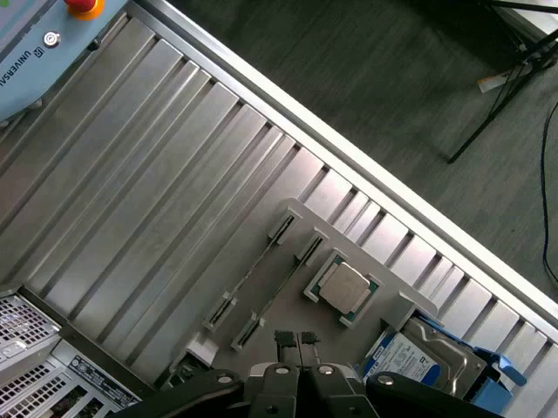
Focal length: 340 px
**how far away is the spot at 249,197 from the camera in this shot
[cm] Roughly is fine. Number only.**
38

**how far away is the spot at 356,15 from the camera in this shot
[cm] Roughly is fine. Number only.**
126

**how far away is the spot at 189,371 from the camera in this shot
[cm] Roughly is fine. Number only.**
36

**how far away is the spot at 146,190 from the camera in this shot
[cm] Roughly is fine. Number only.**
38

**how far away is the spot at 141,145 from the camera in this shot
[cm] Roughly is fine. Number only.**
38

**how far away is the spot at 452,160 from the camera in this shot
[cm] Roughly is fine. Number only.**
122

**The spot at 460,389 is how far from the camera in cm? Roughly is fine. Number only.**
30

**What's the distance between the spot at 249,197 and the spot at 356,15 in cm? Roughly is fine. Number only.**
118

